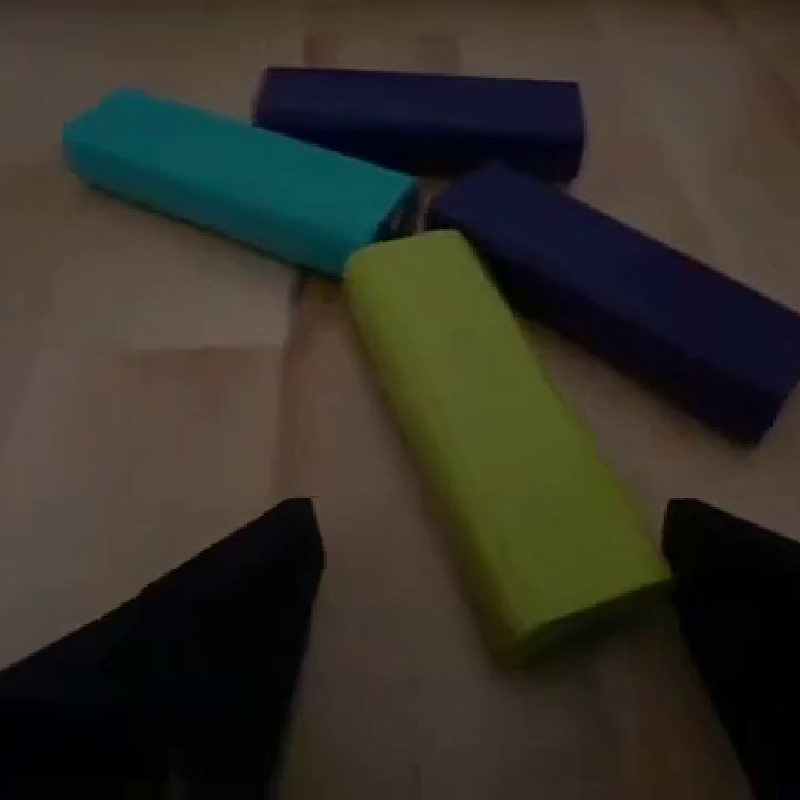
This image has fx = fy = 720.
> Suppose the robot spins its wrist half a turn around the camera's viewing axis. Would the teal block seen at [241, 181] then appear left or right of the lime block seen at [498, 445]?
right
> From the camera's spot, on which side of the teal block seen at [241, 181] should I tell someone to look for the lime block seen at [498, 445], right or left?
right
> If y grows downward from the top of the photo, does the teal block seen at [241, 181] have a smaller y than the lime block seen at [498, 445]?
yes
